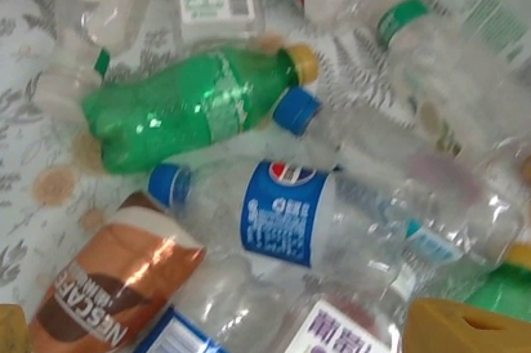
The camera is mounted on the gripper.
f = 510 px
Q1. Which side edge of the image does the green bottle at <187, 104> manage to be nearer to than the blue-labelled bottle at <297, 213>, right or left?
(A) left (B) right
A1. A

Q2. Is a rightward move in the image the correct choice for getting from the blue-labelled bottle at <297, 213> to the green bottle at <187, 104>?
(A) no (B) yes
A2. A

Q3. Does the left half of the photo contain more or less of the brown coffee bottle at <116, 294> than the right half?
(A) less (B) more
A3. B

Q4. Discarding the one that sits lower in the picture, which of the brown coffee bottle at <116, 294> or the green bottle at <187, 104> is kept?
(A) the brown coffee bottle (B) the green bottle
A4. B

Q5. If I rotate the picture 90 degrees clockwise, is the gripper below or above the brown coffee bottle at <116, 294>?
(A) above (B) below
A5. B

